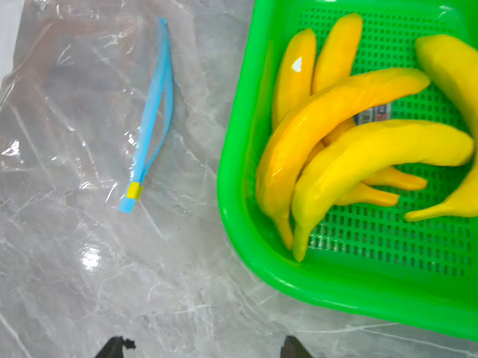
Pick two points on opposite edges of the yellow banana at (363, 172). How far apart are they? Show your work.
Real size: about 14.0 cm
Edges: (293, 214), (444, 124)
Apparent size = sqrt((444 - 293)^2 + (214 - 124)^2) = 176 px
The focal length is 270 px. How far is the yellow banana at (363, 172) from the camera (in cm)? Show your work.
Depth = focal length * real size / apparent size = 270 * 14.0 / 176 = 21.5 cm
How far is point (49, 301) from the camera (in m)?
0.249
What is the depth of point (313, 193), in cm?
19.9
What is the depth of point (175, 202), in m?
0.270
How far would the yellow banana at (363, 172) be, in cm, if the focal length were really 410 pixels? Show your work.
Depth = focal length * real size / apparent size = 410 * 14.0 / 176 = 32.6 cm
